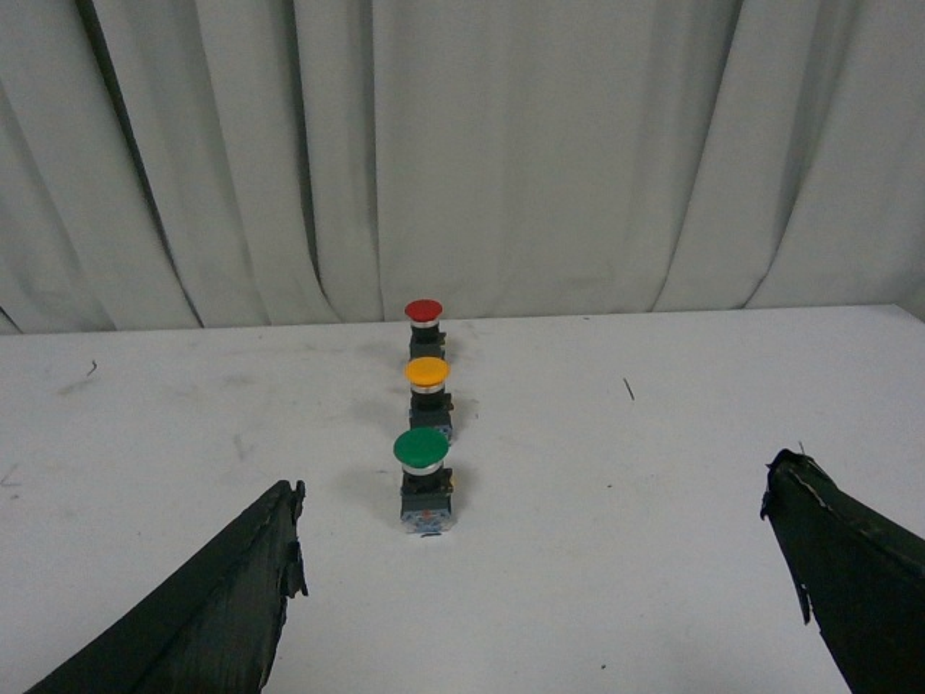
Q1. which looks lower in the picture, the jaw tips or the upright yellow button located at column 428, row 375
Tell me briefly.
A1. In the picture, the jaw tips appear lower than the upright yellow button located at column 428, row 375.

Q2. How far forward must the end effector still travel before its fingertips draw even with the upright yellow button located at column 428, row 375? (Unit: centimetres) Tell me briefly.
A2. 32.7 cm ahead.

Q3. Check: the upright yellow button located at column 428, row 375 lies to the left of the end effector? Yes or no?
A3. yes

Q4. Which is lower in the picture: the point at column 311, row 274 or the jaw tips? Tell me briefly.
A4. The jaw tips are lower in the picture.

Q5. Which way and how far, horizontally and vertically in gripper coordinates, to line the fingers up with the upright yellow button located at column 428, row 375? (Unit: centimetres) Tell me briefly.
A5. You'd move 3.8 cm to the left and 18.3 cm down.

